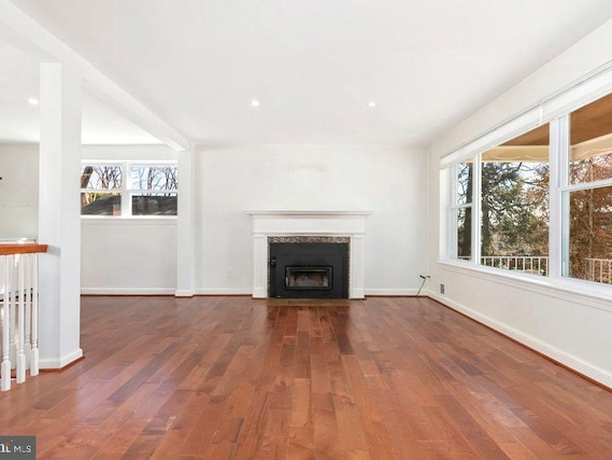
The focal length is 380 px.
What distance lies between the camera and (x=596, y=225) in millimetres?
2831

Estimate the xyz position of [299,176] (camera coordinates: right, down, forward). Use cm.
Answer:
(-10, -86, 610)

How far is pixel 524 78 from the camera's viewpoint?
11.2 ft

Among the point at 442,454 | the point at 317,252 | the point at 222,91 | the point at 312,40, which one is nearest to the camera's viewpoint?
the point at 442,454

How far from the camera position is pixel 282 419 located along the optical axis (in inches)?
80.5

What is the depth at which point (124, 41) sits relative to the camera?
2758 mm

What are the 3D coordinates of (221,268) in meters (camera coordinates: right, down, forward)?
(-1.35, 0.62, 6.06)

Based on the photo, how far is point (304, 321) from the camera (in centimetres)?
437

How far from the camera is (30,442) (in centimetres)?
181

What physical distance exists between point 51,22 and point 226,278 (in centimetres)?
416

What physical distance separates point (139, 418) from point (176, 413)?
0.19 m

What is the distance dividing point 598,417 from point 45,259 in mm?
3660

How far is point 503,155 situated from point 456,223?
1.44 m

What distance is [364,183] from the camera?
6115 millimetres

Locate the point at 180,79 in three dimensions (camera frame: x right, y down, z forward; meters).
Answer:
(-1.13, -1.35, 3.42)

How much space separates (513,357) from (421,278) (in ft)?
9.93

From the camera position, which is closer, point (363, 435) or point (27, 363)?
point (363, 435)

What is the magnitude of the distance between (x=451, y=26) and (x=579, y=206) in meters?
1.72

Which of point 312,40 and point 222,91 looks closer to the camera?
point 312,40

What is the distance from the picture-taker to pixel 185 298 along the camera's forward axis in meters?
5.74

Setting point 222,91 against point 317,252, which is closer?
point 222,91

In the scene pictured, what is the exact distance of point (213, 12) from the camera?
7.82ft

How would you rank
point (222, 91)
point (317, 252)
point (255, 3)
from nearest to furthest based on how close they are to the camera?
point (255, 3)
point (222, 91)
point (317, 252)
